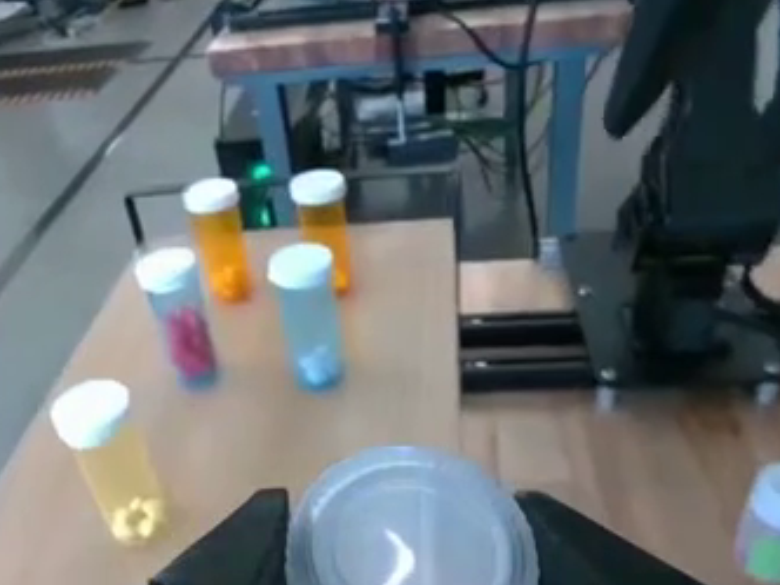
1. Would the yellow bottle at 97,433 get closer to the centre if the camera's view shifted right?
no
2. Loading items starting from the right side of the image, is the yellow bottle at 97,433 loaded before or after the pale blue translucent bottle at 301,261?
after
